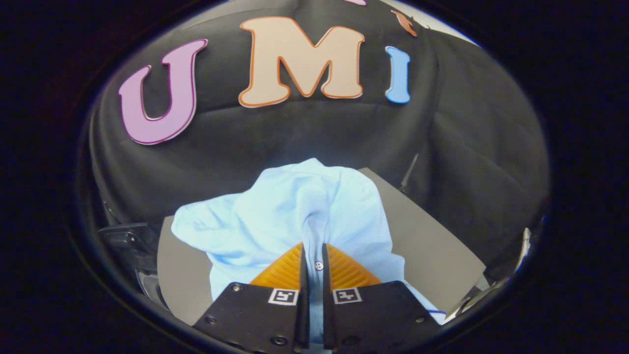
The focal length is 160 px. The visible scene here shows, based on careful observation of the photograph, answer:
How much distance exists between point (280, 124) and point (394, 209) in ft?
1.10

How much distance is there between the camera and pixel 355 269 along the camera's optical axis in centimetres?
9.2

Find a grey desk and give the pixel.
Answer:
(432,246)

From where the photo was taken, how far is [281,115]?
35.5 centimetres

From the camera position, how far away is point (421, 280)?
0.391 feet

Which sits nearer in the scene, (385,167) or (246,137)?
(246,137)

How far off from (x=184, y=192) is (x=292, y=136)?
1.260ft

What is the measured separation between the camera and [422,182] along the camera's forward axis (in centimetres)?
91.0

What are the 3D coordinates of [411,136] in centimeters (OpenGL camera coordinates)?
(42.9, 24.7, -62.9)

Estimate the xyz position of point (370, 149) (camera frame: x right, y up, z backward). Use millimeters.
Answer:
(193, 146, -573)

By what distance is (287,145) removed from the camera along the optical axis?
1.392 ft

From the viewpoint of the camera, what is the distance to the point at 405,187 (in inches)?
40.53

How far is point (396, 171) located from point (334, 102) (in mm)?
556

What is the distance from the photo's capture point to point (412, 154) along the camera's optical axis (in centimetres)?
73.9

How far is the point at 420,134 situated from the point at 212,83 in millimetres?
868

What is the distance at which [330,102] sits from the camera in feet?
1.25

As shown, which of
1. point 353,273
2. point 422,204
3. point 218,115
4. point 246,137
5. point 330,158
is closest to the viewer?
point 353,273

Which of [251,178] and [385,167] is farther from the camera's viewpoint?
[385,167]

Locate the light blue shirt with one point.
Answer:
[275,216]
